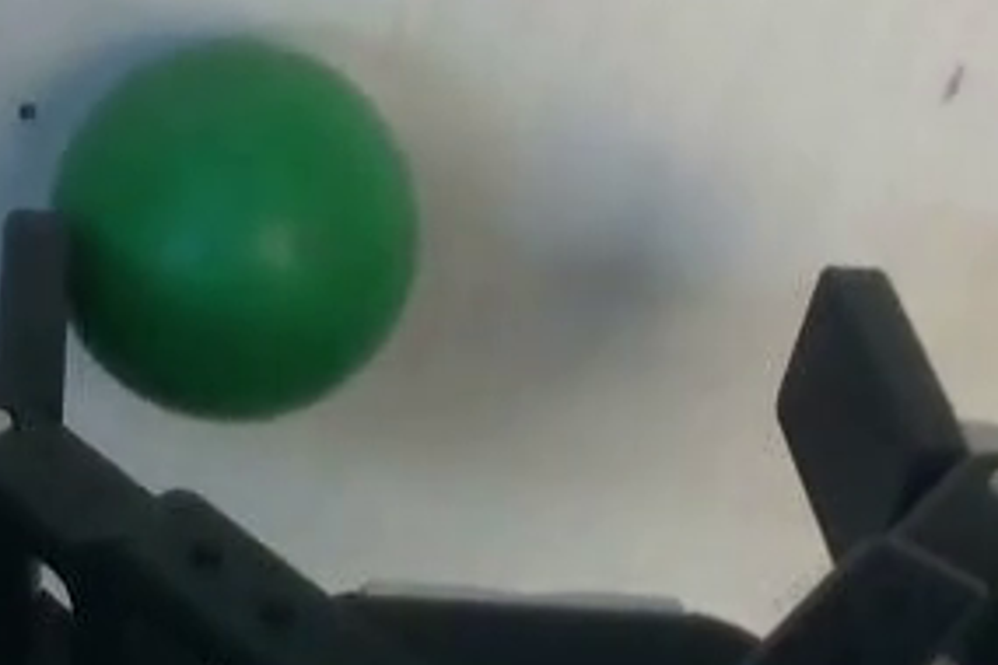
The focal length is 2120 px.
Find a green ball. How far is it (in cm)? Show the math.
Location: (239, 225)
Edge pixels: (203, 40), (276, 414)
Apparent span = sqrt((276 - 203)^2 + (414 - 40)^2) = 381 px
True span ≈ 4.3 cm
Depth = focal length * true span / apparent span = 2120 * 4.3 / 381 = 23.9 cm
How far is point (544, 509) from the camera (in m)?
0.311
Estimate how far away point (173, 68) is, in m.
0.239
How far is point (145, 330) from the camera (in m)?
0.241
